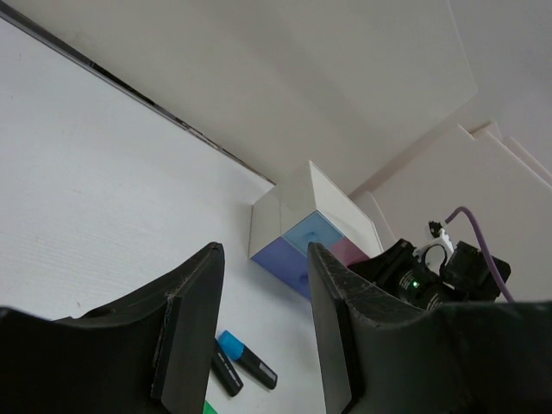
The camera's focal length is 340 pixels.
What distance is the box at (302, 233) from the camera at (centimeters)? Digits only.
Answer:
57.2
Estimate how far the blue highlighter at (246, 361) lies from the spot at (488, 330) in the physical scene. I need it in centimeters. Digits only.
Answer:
45.4
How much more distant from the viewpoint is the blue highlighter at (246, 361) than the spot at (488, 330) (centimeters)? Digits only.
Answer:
41.0
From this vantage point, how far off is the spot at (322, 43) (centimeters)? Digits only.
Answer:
68.4
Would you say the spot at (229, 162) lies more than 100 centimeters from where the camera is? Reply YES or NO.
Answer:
NO.
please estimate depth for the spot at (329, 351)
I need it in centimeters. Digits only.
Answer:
9.0
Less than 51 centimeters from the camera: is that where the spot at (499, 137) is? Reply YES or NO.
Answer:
NO.
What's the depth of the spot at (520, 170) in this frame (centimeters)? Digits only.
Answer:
80.6
